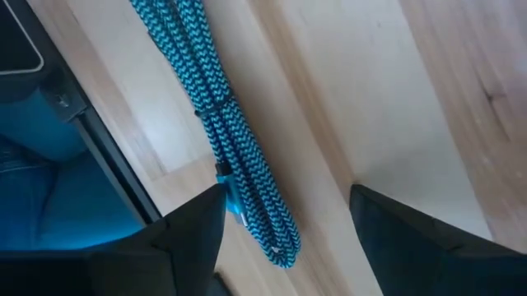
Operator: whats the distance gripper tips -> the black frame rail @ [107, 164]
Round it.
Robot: roughly 10 cm
